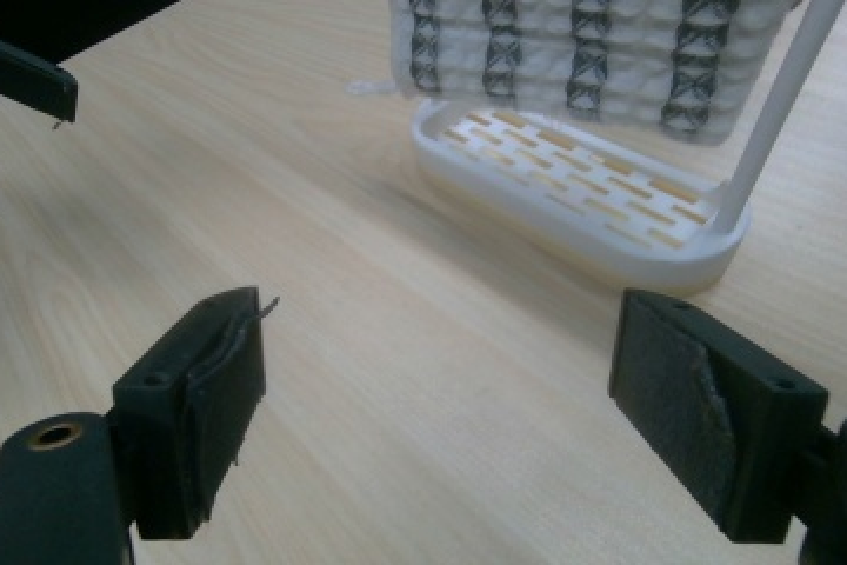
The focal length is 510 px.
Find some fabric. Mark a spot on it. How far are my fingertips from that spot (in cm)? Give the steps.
Where the fingertips would meet: pixel (430, 312), depth ≈ 11.2 cm
Fabric: pixel (648, 64), depth ≈ 16.5 cm
Forward = object depth - fingertip depth = 16.5 - 11.2 = 5.3 cm
Right of the fingertips ≈ 7.5 cm
Down from the fingertips ≈ -7.7 cm
Total distance = √(forward² + right² + down²) = √(5.3² + 7.5² + (-7.7)²) = 12.0 cm
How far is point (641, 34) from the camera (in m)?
0.16
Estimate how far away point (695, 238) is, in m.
0.20
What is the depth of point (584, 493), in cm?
17.2
